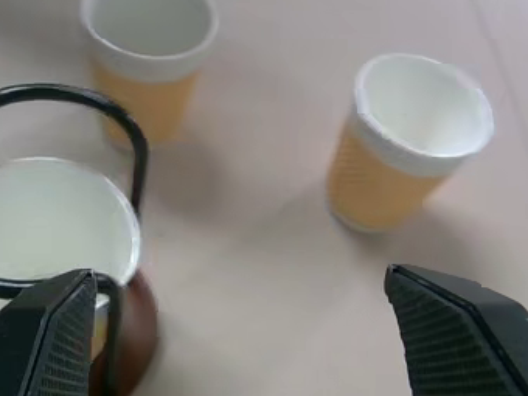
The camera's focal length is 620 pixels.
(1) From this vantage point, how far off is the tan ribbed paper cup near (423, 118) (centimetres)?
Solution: 35.3 cm
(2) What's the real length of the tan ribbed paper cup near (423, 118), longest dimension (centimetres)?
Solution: 9.9 cm
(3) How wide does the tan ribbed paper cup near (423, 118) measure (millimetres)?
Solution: 62 mm
